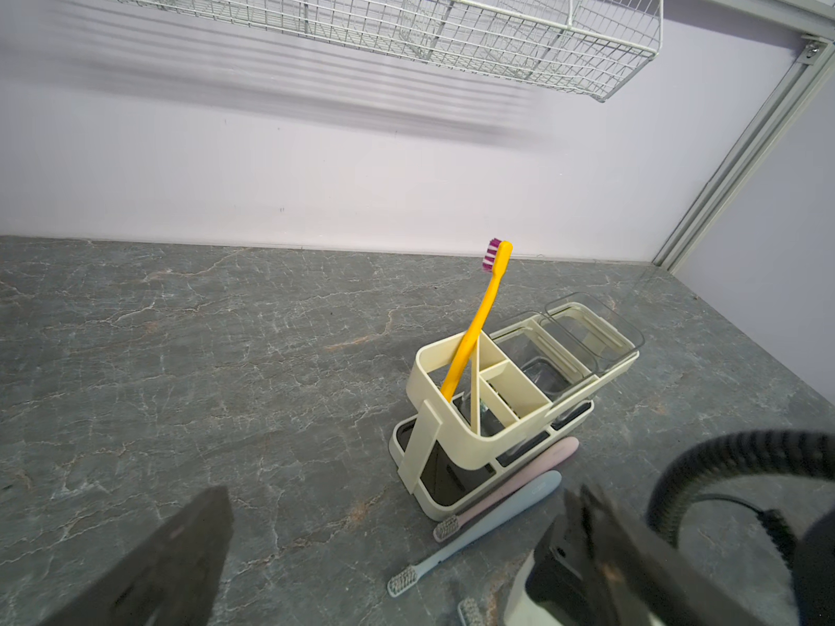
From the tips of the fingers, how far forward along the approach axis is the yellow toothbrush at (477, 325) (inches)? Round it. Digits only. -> 7
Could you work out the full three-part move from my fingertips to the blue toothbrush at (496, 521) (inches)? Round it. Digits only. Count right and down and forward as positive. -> (3, 8, 5)
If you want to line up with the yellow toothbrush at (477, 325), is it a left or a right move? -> right
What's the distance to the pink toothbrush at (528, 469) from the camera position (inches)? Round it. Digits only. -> 13
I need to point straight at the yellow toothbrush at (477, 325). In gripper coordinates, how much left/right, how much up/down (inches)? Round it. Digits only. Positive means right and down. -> (3, 2)
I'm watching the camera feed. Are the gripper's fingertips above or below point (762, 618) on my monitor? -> above
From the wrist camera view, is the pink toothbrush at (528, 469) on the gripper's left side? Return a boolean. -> false
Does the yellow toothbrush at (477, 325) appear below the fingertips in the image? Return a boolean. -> false
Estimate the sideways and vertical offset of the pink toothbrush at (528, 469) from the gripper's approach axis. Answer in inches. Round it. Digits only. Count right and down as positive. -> (5, 7)
